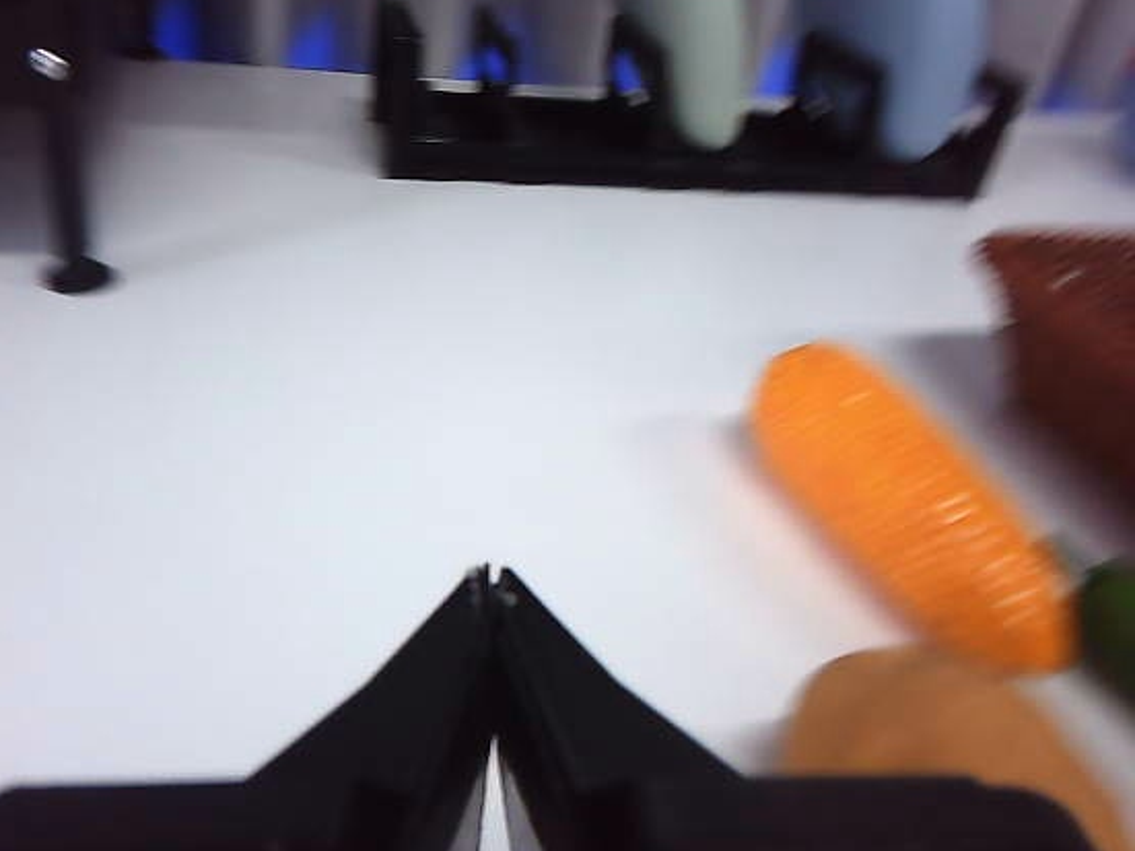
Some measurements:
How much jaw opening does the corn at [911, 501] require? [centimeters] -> about 5.2 cm
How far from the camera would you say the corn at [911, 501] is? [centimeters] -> about 28.4 cm
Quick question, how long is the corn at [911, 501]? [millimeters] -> about 130 mm
